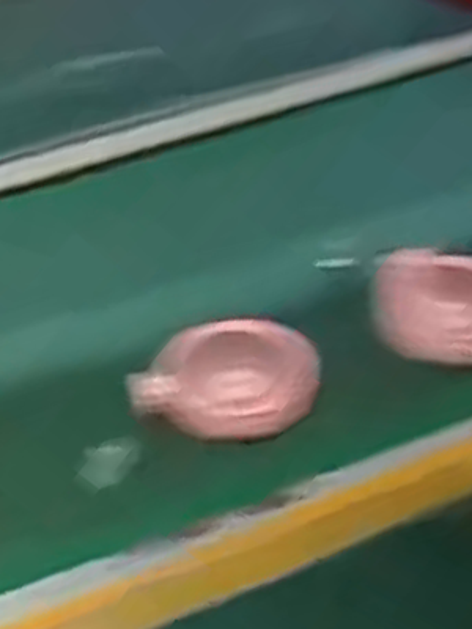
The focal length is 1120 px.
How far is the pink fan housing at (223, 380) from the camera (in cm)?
72.6
